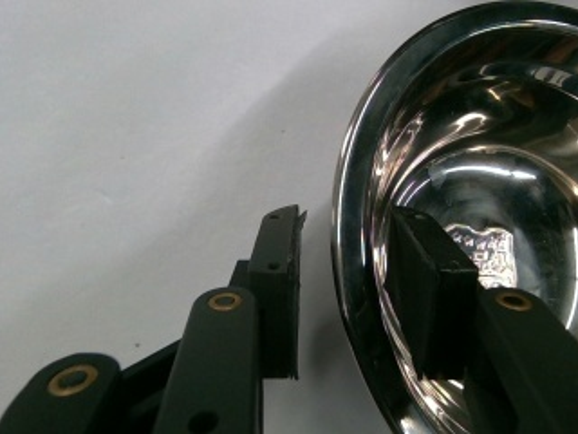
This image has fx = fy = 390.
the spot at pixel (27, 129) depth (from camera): 0.12 m.
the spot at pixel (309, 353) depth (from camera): 0.12 m.
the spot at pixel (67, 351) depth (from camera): 0.11 m.
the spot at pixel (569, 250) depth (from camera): 0.12 m.
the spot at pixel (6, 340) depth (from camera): 0.11 m.
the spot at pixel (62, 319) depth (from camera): 0.11 m.
